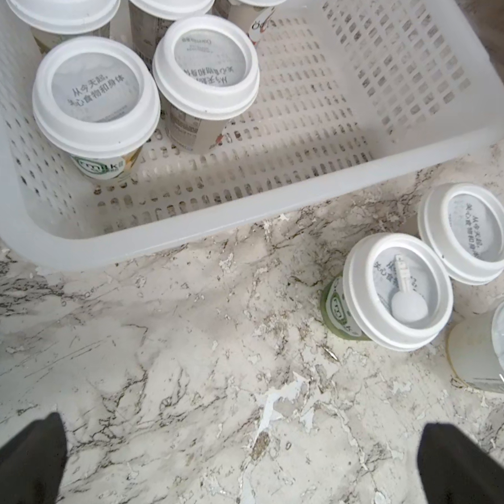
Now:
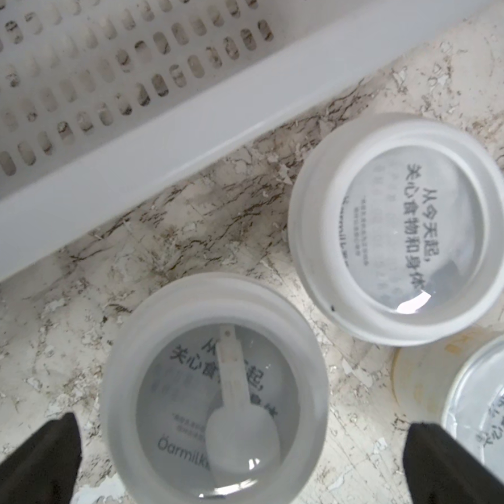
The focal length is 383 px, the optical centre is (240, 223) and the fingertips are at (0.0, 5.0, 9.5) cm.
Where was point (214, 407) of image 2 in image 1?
[393, 293]
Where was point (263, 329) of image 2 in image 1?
[418, 255]
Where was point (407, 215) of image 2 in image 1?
[467, 225]
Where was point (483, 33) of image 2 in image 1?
[470, 179]
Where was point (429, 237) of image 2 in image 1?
[477, 237]
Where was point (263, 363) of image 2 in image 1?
[415, 276]
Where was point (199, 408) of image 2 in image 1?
[389, 290]
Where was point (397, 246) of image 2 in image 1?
[465, 237]
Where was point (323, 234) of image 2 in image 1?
[438, 220]
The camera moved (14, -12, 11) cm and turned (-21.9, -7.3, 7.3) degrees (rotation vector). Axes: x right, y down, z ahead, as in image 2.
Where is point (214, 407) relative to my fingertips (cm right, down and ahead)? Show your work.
Match in image 1: (393, 293)
Lens distortion: small
Without the rotation = (393, 293) rotated by (21.9, 7.3, -7.3) degrees = (455, 120)
Disparity in y = 120 - 407 = -287 px
Pixels from centre = 120 - 223 = -103 px
Depth = (focal length * move down - pixels from centre * move ahead) / disparity = (383 * (-12) - (-103) * 11) / (-287) = (-4596 - (-1133)) / (-287) = -3463 / (-287) = 12.1 cm
Right of the camera: about -0.8 cm
Down from the camera: about 5.5 cm
Offset = (right, down, depth) - fingertips = (-0.8, 5.5, 12.1) - (0.0, 5.0, 9.5) = (-0.8, 0.5, 2.6) cm
Between the fingers? no
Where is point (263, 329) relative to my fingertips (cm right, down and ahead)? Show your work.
Match in image 1: (418, 255)
Lens distortion: small
Without the rotation = (418, 255) rotated by (21.9, 7.3, -7.3) degrees = (487, 72)
Disparity in y = 72 - 329 = -257 px
Pixels from centre = 72 - 223 = -151 px
Depth = (focal length * move down - pixels from centre * move ahead) / disparity = (383 * (-12) - (-151) * 11) / (-257) = (-4596 - (-1661)) / (-257) = -2935 / (-257) = 11.4 cm
Right of the camera: about 0.7 cm
Down from the camera: about 3.0 cm
Offset = (right, down, depth) - fingertips = (0.7, 3.0, 11.4) - (0.0, 5.0, 9.5) = (0.7, -2.0, 1.9) cm
Between the fingers? no
